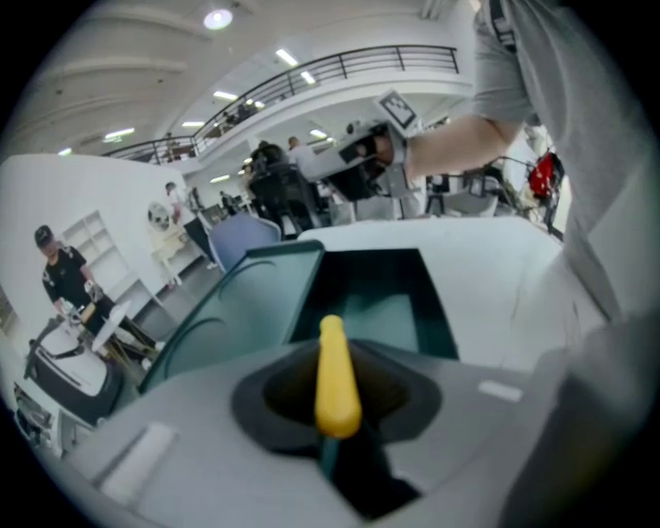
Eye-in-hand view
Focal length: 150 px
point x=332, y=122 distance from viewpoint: 373.7 centimeters
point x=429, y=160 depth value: 19.1 centimeters
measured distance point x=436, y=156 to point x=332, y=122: 547.6 centimeters
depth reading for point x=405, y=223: 36.2 centimeters
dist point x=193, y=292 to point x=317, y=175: 264.9 centimeters
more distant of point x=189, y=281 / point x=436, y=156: point x=189, y=281
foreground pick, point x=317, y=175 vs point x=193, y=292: point x=317, y=175
